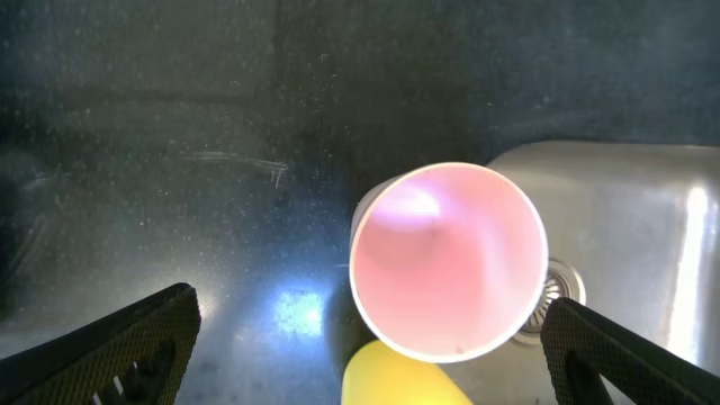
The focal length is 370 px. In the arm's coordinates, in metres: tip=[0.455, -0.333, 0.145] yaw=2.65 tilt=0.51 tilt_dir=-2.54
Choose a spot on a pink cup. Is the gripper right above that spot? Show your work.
Pink cup: at (419, 214)
Going straight down, the gripper lands at: (314, 262)
Gap right in the picture ≈ 0.059 m
Gap up in the picture ≈ 0.028 m
Picture right, in the arm's axes = (cos(yaw), sin(yaw)) = (cos(2.65), sin(2.65)) = (-0.882, 0.472)
Picture up, in the arm's axes = (-sin(yaw), cos(yaw)) = (-0.472, -0.882)
Move = gap right × picture right + gap up × picture up = 0.059 × (-0.882, 0.472) + 0.028 × (-0.472, -0.882) = (-0.065, 0.003) m
Target = tip + move = (0.455, -0.333) + (-0.065, 0.003) = (0.390, -0.330) m
Length of the move = √((-0.065)² + 0.003²) = 0.065 m
Lined up (within 0.02 m)? 0.065 ≥ 0.02, so no
